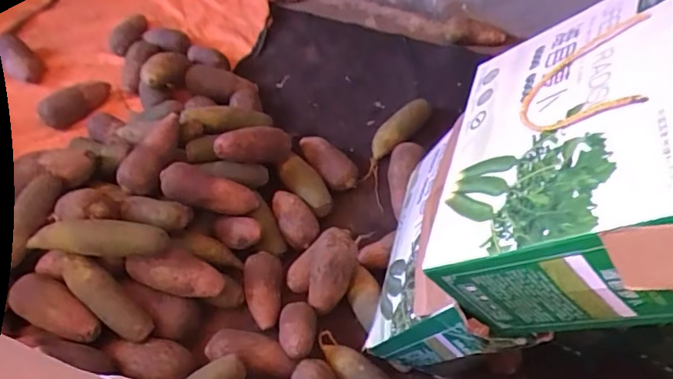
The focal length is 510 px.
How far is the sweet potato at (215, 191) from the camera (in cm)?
88.5
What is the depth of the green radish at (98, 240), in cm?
76.8
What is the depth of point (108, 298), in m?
0.75
